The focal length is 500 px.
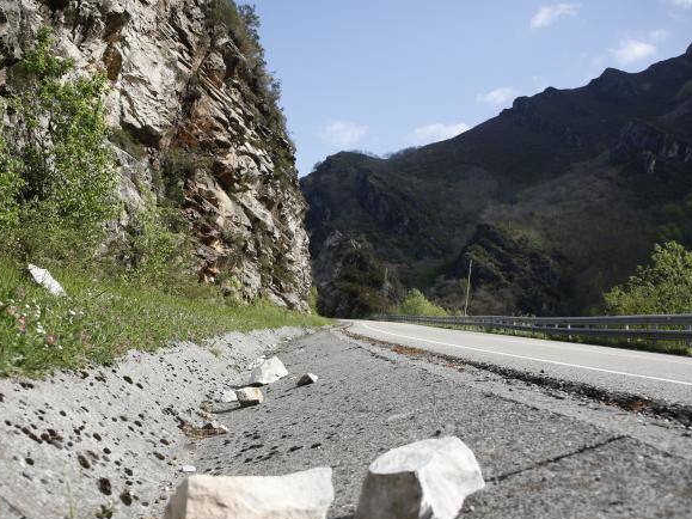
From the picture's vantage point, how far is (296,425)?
16.3 feet

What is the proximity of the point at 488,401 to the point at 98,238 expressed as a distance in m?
11.3

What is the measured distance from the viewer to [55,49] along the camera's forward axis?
15.9m

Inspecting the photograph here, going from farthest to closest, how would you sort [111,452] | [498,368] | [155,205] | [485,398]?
1. [155,205]
2. [498,368]
3. [485,398]
4. [111,452]

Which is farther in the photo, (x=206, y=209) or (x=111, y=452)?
(x=206, y=209)

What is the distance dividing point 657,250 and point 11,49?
34557 mm

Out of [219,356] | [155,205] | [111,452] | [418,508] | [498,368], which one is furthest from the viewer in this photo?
[155,205]

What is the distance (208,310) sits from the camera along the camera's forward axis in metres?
15.2

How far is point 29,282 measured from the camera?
613cm

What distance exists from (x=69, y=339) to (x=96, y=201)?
9.43 m

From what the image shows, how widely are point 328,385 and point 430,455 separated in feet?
14.4

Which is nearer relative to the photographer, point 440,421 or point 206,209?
point 440,421

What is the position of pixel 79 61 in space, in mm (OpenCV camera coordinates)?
(-9141, -6745, 17015)

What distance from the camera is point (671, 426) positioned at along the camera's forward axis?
3.28 m

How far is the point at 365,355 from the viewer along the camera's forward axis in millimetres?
9328

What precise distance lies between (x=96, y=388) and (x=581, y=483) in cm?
386

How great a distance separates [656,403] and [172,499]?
147 inches

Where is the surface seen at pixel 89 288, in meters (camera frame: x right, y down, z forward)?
(-4.13, 0.48, 7.83)

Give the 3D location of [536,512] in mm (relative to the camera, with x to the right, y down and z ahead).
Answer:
(868, 1161, 2255)

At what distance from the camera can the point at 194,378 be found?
720 centimetres

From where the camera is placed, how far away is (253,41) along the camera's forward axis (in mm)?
36684

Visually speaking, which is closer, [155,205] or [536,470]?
[536,470]

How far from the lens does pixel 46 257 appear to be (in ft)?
31.7
